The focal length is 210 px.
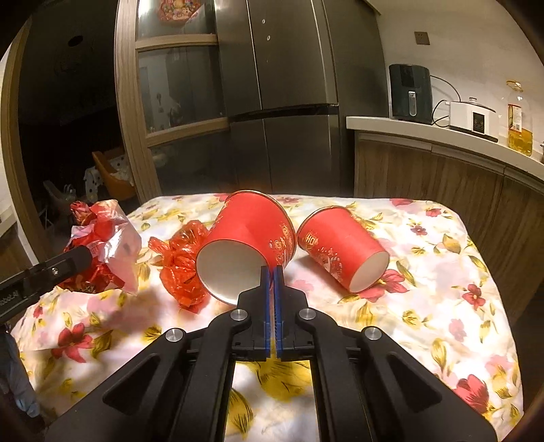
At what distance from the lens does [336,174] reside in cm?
77.1

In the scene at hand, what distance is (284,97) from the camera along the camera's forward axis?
748 millimetres

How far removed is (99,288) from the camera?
122 mm

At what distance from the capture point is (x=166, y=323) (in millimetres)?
175

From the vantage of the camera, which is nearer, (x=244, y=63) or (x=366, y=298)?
(x=366, y=298)

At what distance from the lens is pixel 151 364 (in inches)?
2.04

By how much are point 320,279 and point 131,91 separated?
1.190m

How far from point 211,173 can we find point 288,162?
1.942ft

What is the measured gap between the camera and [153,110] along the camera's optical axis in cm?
89.7

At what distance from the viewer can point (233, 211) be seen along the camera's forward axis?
148mm

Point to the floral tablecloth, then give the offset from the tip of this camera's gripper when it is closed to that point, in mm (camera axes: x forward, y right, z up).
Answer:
[425,298], offset (42, 166, -46)

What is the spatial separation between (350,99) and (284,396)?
90.7cm

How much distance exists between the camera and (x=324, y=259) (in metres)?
0.195

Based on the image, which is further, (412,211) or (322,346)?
(412,211)

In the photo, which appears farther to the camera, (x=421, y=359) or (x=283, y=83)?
(x=283, y=83)

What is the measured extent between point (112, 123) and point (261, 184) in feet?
7.286

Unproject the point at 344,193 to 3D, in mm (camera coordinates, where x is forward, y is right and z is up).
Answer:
(842, 310, 120)

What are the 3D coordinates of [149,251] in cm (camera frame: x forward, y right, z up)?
(28.8, -19.0, -4.6)
